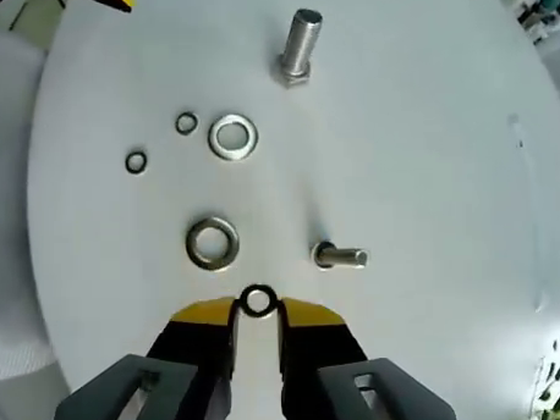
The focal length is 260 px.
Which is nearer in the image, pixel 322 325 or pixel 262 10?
pixel 322 325

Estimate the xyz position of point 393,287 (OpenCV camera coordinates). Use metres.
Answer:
(0.089, 0.061, 0.183)

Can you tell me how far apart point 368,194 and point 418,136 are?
84mm

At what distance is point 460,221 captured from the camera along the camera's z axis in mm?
204

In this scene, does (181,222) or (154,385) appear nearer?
(154,385)

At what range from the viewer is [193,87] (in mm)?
179

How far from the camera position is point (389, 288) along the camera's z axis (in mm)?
182

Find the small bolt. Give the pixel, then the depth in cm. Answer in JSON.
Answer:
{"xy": [338, 253], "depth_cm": 14.1}

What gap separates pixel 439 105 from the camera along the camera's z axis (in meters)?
0.22

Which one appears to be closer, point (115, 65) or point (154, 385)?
point (154, 385)

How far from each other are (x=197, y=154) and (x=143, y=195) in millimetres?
48

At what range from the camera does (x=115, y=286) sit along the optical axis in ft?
0.49

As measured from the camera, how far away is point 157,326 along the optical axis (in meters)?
0.15

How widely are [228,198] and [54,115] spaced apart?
0.18 m

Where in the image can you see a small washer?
(257, 302)

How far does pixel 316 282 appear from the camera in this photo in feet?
0.57

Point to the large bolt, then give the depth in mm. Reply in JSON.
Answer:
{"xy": [297, 47], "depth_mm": 152}

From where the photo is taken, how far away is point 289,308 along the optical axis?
101 millimetres

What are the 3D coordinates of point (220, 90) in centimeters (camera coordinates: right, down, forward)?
(-4.4, -9.2, 18.2)

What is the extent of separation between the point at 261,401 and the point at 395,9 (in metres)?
0.44
